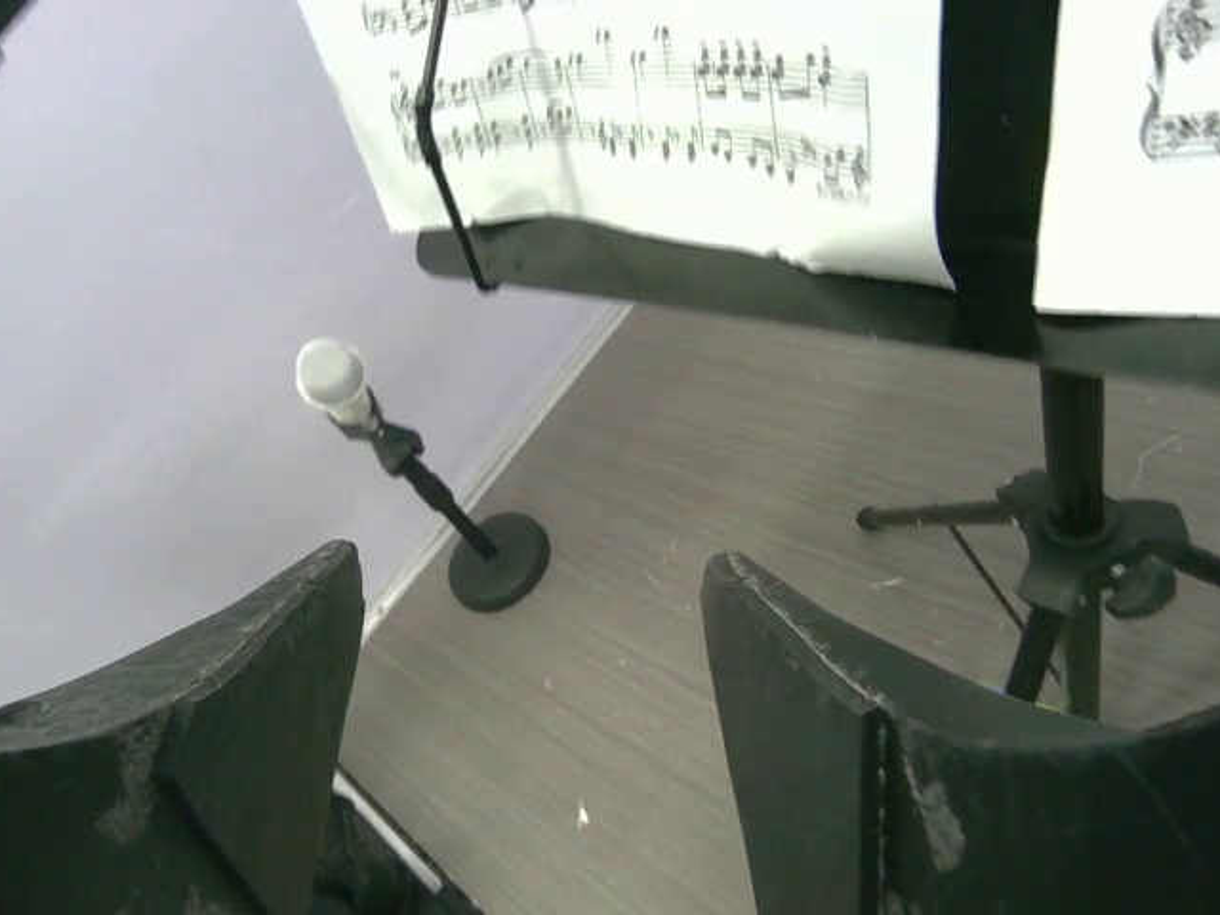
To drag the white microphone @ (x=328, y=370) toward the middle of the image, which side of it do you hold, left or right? right
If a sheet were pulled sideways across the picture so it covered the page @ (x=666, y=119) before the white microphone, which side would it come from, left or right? right
